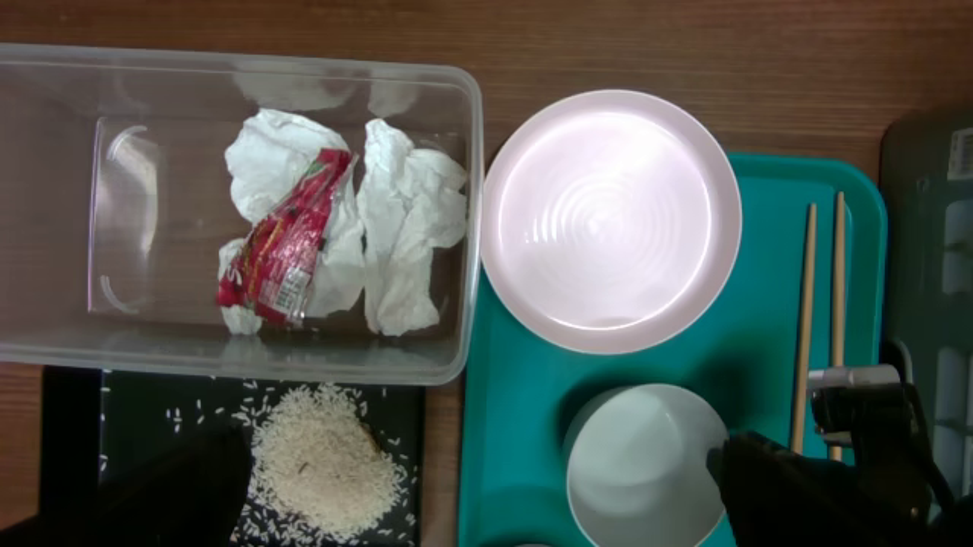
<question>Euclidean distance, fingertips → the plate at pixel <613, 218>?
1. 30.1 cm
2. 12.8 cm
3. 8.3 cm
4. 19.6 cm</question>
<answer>1. 30.1 cm</answer>
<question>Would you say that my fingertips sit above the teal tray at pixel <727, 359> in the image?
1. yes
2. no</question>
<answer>2. no</answer>
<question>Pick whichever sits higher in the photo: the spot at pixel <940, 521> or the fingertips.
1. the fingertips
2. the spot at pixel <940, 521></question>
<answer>1. the fingertips</answer>
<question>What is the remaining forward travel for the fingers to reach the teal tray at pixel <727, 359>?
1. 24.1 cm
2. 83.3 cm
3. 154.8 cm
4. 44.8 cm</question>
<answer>1. 24.1 cm</answer>
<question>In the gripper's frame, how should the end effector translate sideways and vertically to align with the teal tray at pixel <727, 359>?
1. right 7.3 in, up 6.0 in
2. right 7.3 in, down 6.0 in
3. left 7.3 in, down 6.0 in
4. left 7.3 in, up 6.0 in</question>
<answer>2. right 7.3 in, down 6.0 in</answer>
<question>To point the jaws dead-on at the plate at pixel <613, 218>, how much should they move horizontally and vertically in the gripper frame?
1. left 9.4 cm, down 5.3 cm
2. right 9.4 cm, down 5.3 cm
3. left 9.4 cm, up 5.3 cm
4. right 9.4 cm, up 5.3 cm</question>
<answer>2. right 9.4 cm, down 5.3 cm</answer>
